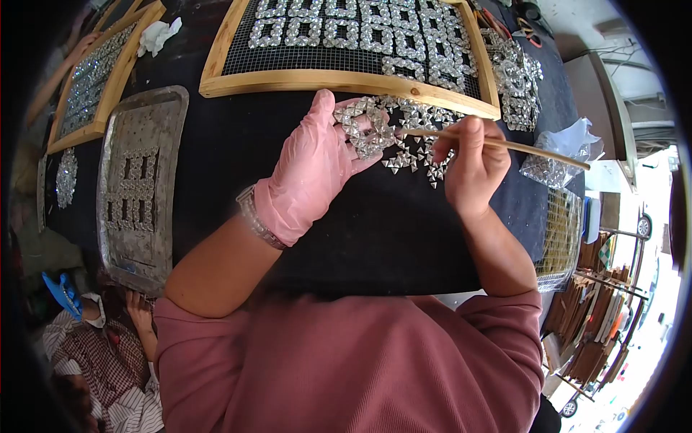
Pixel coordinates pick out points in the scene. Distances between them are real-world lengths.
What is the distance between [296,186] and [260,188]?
3.6cm

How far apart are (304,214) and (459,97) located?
26.0 cm

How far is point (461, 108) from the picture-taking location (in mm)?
256

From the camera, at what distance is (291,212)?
0.595ft

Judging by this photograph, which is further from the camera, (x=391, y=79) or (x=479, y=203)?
(x=391, y=79)

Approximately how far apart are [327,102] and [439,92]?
6.73 inches

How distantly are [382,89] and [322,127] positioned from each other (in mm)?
135

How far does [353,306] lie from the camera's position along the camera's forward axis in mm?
256

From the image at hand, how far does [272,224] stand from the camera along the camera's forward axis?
0.177 meters

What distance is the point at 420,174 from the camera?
0.901 ft

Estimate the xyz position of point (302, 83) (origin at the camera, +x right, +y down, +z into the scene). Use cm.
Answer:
(-5.4, -16.2, 22.1)

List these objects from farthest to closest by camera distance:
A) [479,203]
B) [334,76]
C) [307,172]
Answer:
[334,76], [479,203], [307,172]

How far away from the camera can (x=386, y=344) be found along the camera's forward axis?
191mm

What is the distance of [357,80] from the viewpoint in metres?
0.227

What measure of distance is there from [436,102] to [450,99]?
0.021 meters

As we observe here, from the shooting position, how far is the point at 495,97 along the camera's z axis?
254 mm

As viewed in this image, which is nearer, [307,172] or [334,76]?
[307,172]

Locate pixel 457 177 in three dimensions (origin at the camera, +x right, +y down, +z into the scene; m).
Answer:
(0.102, -0.040, 0.186)

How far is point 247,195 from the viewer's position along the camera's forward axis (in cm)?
18.7

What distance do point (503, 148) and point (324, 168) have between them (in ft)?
0.540

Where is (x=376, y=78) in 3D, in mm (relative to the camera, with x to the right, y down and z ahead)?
(35, -174, 229)

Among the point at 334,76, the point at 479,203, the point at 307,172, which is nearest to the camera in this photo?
the point at 307,172
